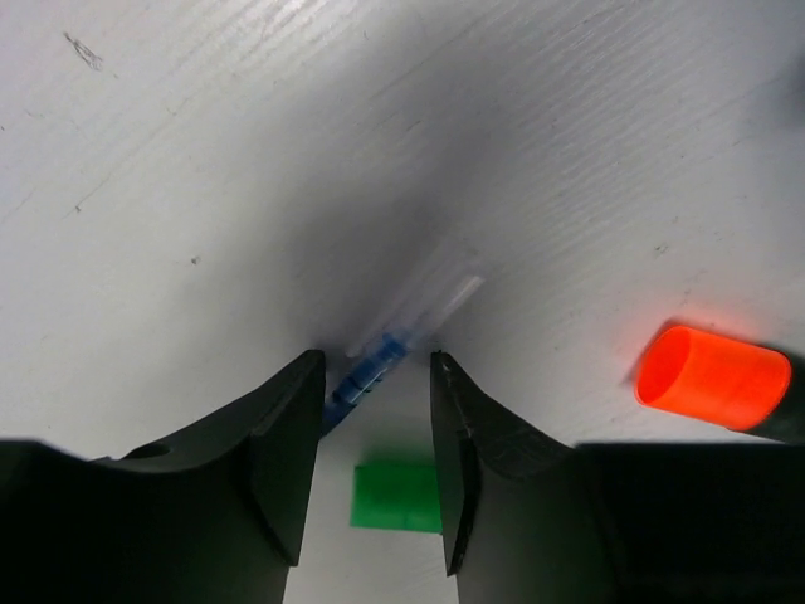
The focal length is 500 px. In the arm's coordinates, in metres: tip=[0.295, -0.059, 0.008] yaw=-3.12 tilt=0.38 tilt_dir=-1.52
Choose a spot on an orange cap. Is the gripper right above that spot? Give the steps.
Orange cap: at (727, 383)
Spot straight below the gripper: (375, 361)
Gap right in the picture: about 0.096 m
Gap up in the picture: about 0.005 m (measured in the arm's xy plane; from this camera angle, the point appears below the landing spot)
Picture right, in the arm's axes = (cos(yaw), sin(yaw)) = (cos(-3.12), sin(-3.12)) = (-1.000, -0.022)
Picture up, in the arm's axes = (-sin(yaw), cos(yaw)) = (0.022, -1.000)
Move = gap right * picture right + gap up * picture up = 0.096 * (-1.000, -0.022) + 0.005 * (0.022, -1.000) = (-0.096, -0.007) m
Goal = tip + move = (0.295, -0.059) + (-0.096, -0.007) = (0.199, -0.066) m
Distance to move = sqrt((-0.096)^2 + (-0.007)^2) = 0.096 m
Lined up (within 0.02 m)? 0.096 >= 0.02, so no
